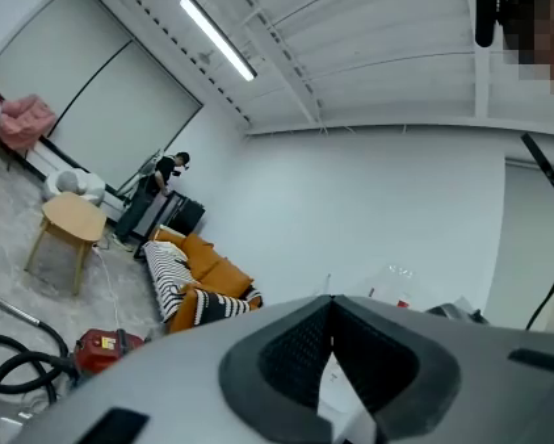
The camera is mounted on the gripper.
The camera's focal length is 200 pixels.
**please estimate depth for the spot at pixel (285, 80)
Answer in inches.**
about 76.6 in

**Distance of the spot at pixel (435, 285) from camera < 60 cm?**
no

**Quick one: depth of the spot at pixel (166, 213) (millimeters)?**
about 2868 mm

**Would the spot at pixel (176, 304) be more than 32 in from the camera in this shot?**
yes

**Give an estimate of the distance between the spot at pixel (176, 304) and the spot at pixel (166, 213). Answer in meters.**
about 1.805 m

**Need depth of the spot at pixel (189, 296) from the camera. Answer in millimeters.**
about 1367 mm

